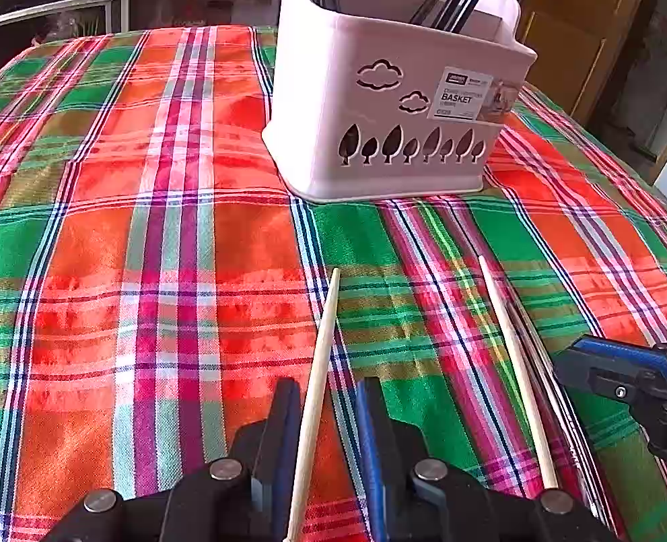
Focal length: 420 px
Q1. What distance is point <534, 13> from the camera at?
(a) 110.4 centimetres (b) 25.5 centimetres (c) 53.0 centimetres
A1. (a)

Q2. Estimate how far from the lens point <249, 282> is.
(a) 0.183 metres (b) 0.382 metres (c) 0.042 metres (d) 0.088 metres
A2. (a)

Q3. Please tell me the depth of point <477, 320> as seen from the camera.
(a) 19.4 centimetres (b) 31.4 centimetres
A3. (a)

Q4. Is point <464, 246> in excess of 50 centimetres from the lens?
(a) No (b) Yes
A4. (a)

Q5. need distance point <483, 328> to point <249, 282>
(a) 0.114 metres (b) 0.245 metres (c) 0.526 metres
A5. (a)

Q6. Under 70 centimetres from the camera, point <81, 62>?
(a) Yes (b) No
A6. (a)

